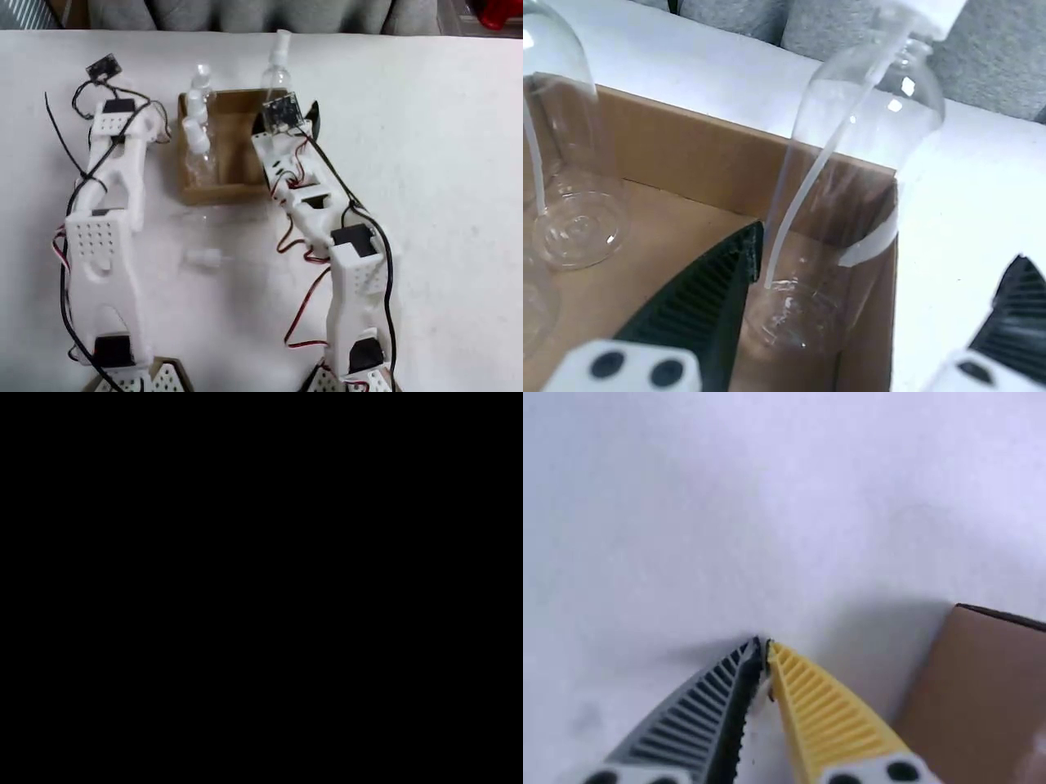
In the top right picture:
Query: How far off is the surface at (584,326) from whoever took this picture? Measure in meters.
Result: Looks like 0.152 meters.
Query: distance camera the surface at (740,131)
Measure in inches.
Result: It's 6.2 inches away.
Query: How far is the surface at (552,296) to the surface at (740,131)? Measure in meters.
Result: It comes to 0.107 meters.
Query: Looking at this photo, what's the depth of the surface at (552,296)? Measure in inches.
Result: The surface at (552,296) sits about 6.2 inches away.
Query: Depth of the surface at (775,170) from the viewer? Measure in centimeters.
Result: Its depth is about 17.0 centimeters.
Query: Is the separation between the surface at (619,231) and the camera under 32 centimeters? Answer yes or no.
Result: Yes.
